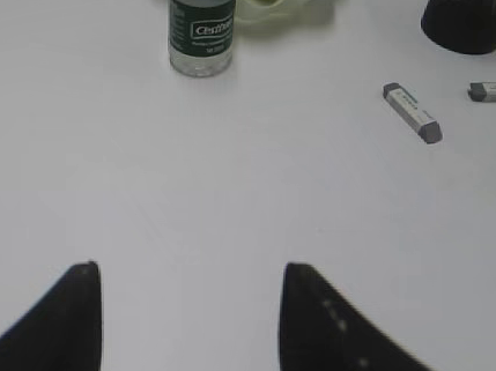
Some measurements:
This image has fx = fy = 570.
The distance separating the bottle at pixel column 202, row 5 from the fingertips is 37.6 cm.
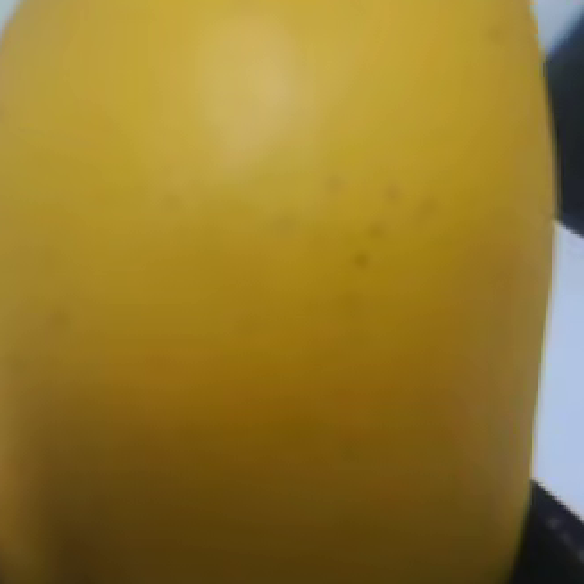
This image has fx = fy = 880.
The distance separating the mango at pixel column 252, row 322 from the fingertips is 6.0 cm.
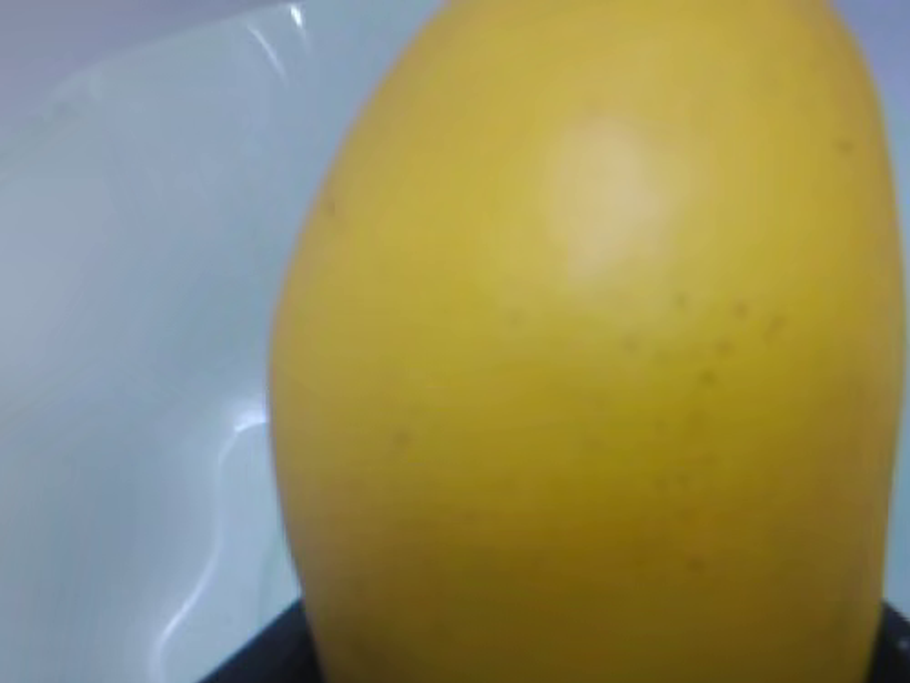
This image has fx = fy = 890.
The distance separating the mango at pixel column 597, row 456 from the fingertips is 6.0 cm.
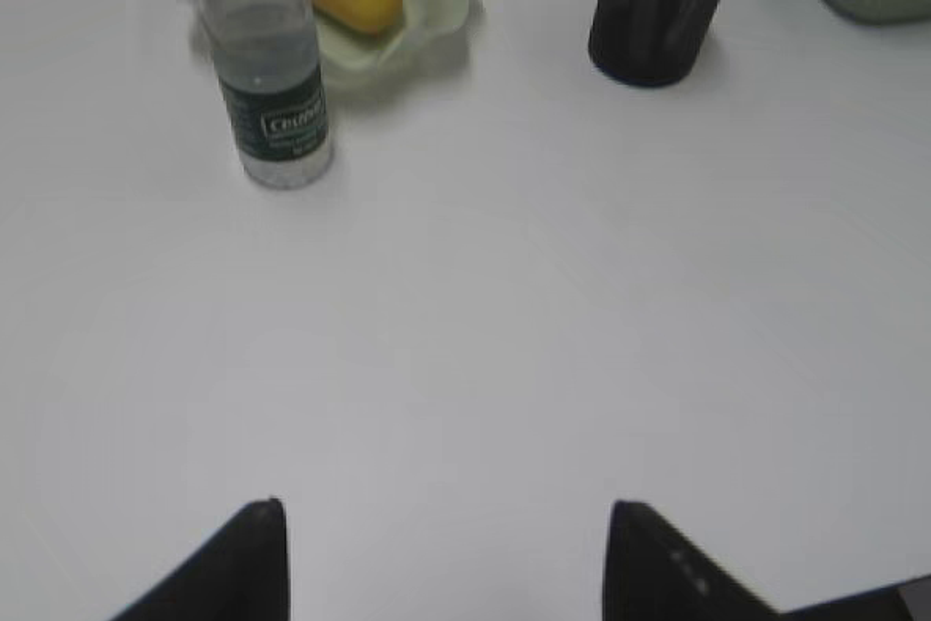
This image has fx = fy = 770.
The distance separating the bottle at pixel column 274, row 95 from the fingertips is 36.2 cm.
